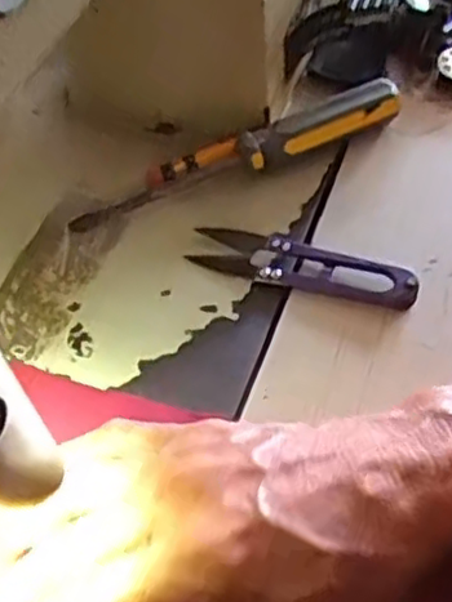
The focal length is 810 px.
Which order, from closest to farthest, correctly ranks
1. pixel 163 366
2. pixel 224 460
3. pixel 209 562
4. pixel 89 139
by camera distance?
pixel 209 562
pixel 224 460
pixel 163 366
pixel 89 139

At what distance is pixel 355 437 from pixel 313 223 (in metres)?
0.157

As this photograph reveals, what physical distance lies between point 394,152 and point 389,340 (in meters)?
0.122

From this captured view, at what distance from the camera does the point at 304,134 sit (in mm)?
396

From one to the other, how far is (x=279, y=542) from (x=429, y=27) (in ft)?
1.034

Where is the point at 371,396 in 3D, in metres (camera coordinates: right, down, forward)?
(0.059, 0.039, 0.324)

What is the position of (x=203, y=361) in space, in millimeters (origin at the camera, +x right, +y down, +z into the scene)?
(-9, 25, 335)

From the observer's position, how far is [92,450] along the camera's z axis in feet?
0.917

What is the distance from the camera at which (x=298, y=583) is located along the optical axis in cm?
22.4

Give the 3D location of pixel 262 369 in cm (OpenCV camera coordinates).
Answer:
(1.5, 2.8, 33.1)

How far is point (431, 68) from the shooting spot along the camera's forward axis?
0.435 meters

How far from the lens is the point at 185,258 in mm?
369

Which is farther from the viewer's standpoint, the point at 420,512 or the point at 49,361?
the point at 49,361

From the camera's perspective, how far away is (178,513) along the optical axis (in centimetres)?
23.5

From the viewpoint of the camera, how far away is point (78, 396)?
0.323m

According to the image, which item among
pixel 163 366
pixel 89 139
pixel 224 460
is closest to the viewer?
pixel 224 460

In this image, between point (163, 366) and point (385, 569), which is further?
point (163, 366)

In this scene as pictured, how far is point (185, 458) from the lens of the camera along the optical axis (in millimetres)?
254

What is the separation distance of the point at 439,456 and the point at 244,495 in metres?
0.061

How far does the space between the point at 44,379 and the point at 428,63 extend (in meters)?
0.262

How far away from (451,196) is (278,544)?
0.224 meters

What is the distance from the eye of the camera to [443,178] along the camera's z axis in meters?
0.398

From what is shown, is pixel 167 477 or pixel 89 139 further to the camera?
pixel 89 139
